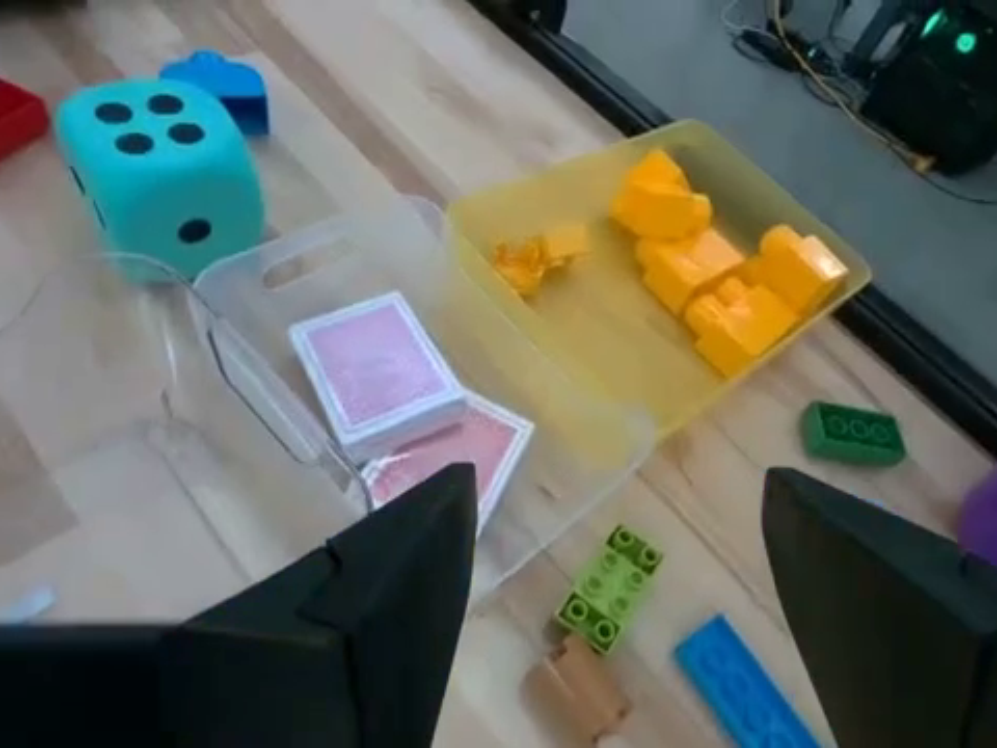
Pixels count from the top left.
lateral and vertical TCP move to the cyan die near (x=154, y=152) ... left by 216 millimeters, up by 43 millimeters
the larger blue brick near (x=740, y=695) lateral side vs the fingertips ... right
left or right from the gripper to the yellow brick near (x=796, y=266) ... right
the green brick near (x=852, y=435) left/right of gripper ... right
the pink-backed card near (x=389, y=393) left/right of gripper ... left
the cyan die near (x=154, y=152) z distance from camera ... 339 millimeters
